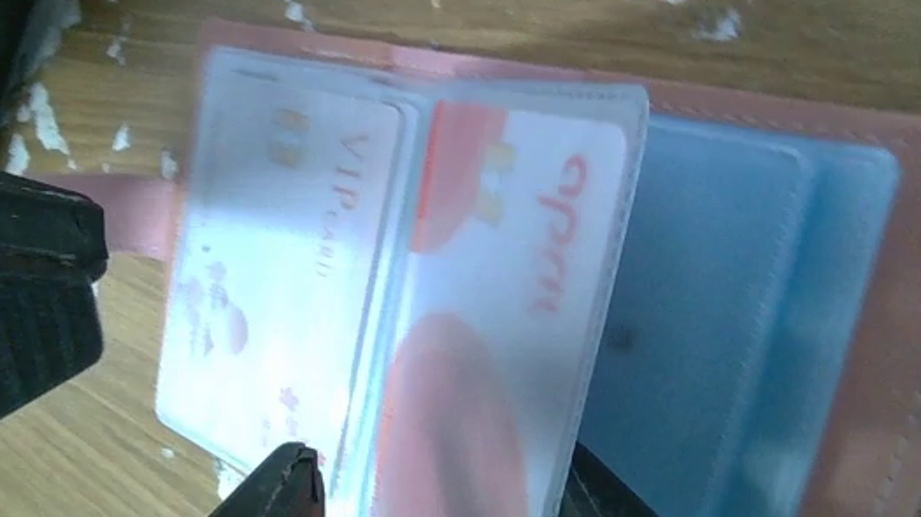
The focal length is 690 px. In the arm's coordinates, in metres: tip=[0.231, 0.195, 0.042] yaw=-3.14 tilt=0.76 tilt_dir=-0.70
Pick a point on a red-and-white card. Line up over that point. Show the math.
Red-and-white card: pixel (479, 347)
Where the gripper would land: (452, 468)
Offset right in the picture ~ 0.004 m
Offset up in the picture ~ 0.018 m
Picture right, in the arm's axes = (cos(yaw), sin(yaw)) = (cos(-3.14), sin(-3.14)) = (-1.000, -0.002)
Picture up, in the arm's axes = (-sin(yaw), cos(yaw)) = (0.002, -1.000)
Move = offset right * picture right + offset up * picture up = 0.004 * (-1.000, -0.002) + 0.018 * (0.002, -1.000) = (-0.004, -0.018) m
New position = tip + move = (0.231, 0.195) + (-0.004, -0.018) = (0.227, 0.177) m
Length of the move = sqrt((-0.004)**2 + (-0.018)**2) = 0.018 m
Already lined up (within 0.02 m)? 0.018 < 0.02, so yes
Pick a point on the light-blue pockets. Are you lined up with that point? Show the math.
Light-blue pockets: pixel (707, 328)
Where the gripper would land: (452, 468)
Offset right in the picture ~ 0.030 m
Offset up in the picture ~ 0.020 m
Picture right, in the arm's axes = (cos(yaw), sin(yaw)) = (cos(-3.14), sin(-3.14)) = (-1.000, -0.002)
Picture up, in the arm's axes = (-sin(yaw), cos(yaw)) = (0.002, -1.000)
Move = offset right * picture right + offset up * picture up = 0.030 * (-1.000, -0.002) + 0.020 * (0.002, -1.000) = (-0.030, -0.020) m
New position = tip + move = (0.231, 0.195) + (-0.030, -0.020) = (0.201, 0.175) m
Length of the move = sqrt((-0.030)**2 + (-0.020)**2) = 0.036 m
Lined up (within 0.02 m)? 0.036 >= 0.02, so no
